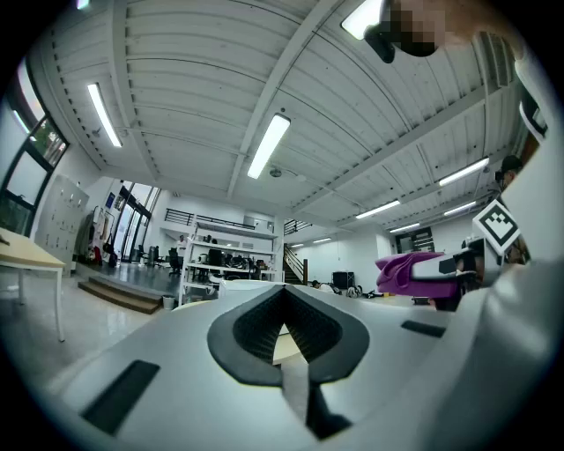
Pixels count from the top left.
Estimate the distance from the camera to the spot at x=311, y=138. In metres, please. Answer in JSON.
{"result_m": 1.77}
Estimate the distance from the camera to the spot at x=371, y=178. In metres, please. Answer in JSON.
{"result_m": 2.45}
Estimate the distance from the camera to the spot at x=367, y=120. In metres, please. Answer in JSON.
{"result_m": 1.33}
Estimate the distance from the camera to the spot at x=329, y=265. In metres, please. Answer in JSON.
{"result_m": 5.79}
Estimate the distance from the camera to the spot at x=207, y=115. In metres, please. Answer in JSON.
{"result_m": 1.38}
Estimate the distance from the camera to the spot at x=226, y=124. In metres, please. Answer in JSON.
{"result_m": 1.55}
